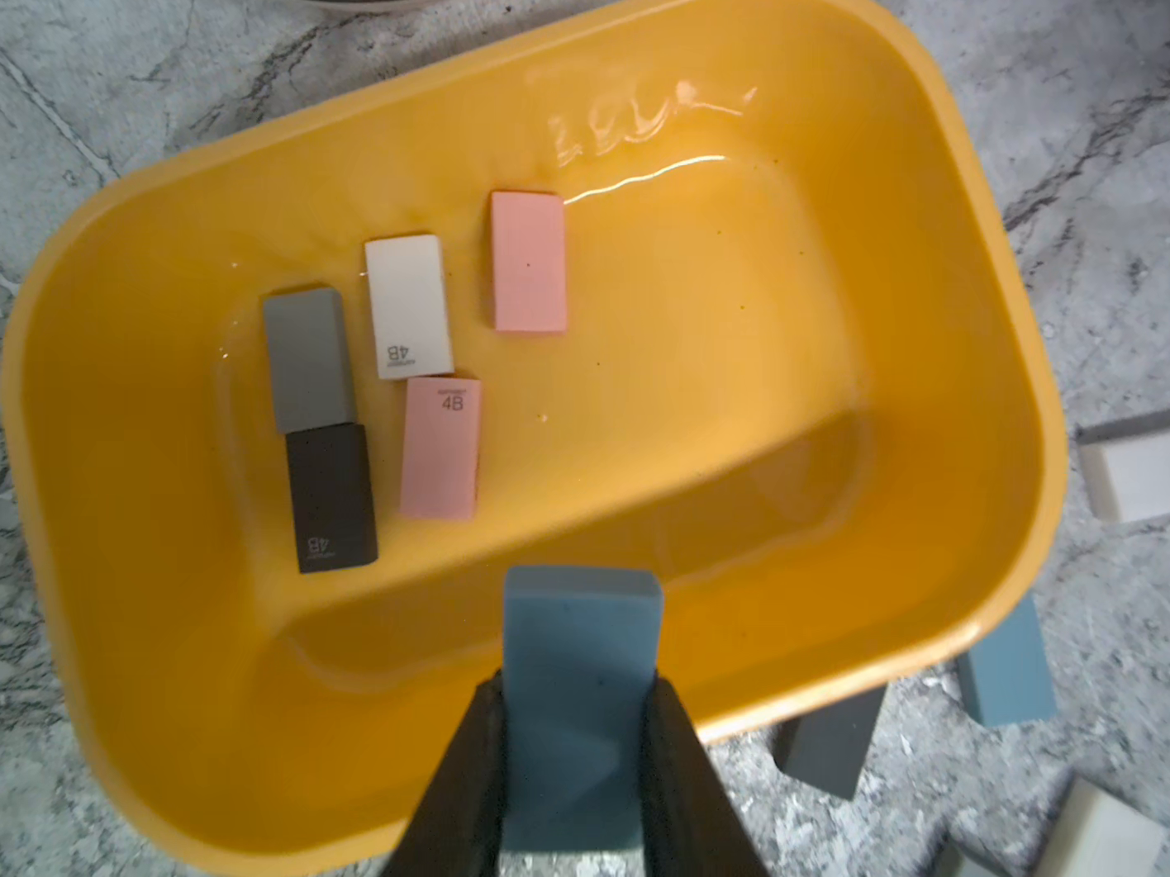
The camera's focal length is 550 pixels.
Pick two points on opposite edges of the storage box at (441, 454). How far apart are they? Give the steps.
Real size: about 24.0 cm
Endpoints: (37, 585), (1017, 269)
Size in pixels = sqrt((1017 - 37)^2 + (585 - 269)^2) = 1030 px
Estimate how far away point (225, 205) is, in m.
0.152
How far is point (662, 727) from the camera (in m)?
0.078
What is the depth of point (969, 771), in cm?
18.5
